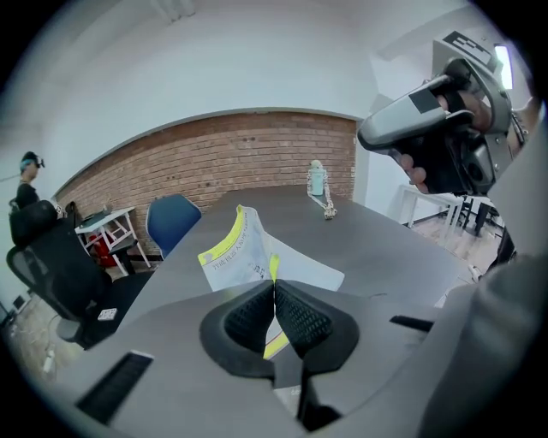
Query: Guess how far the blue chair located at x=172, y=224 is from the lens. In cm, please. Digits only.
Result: 93.1
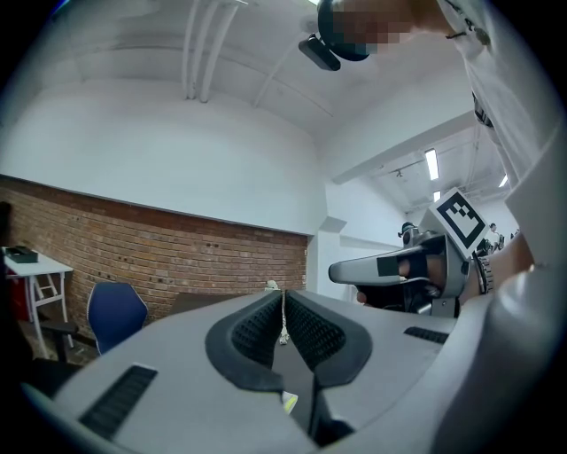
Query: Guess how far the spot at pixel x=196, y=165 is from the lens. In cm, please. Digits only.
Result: 113.8
